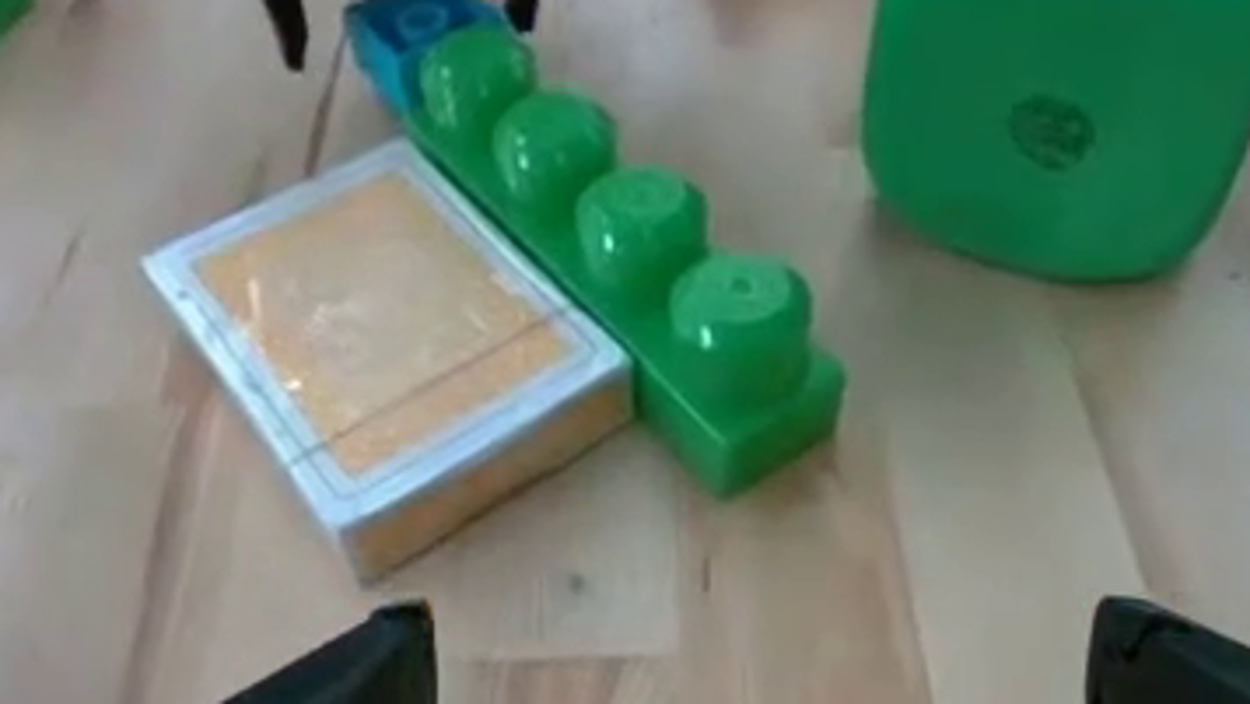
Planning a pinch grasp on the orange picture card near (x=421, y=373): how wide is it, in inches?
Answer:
Approximately 2.5 inches.
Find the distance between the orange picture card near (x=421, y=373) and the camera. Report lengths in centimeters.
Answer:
Looks like 22.1 centimeters.
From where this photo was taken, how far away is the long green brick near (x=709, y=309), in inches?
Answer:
I'd estimate 8.1 inches.
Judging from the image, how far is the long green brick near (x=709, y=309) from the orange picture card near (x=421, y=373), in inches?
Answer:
Best guess: 2.3 inches.
